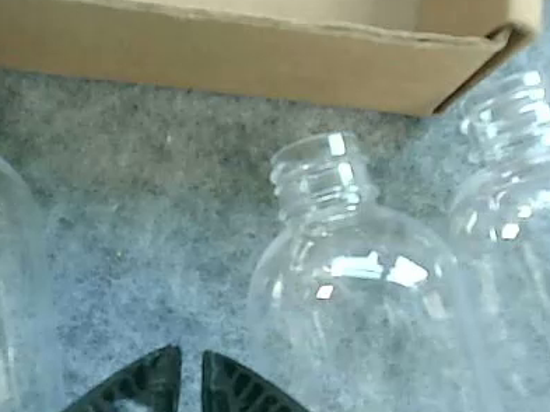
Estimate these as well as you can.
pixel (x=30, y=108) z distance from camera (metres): 0.14
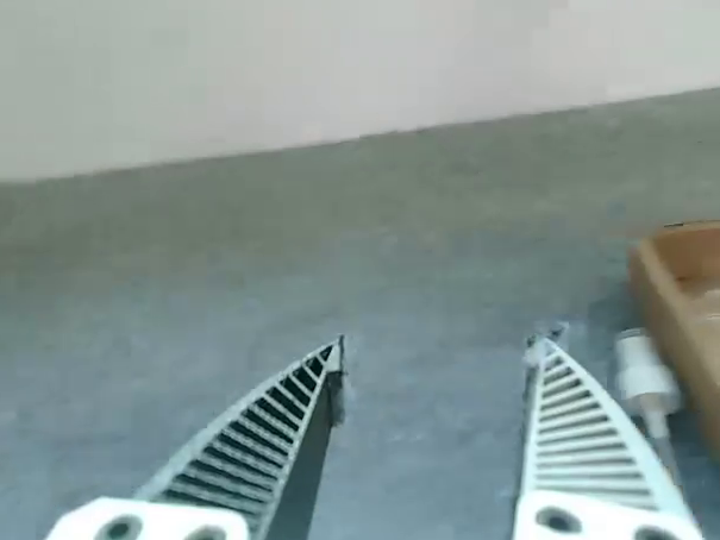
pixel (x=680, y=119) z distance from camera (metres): 0.41
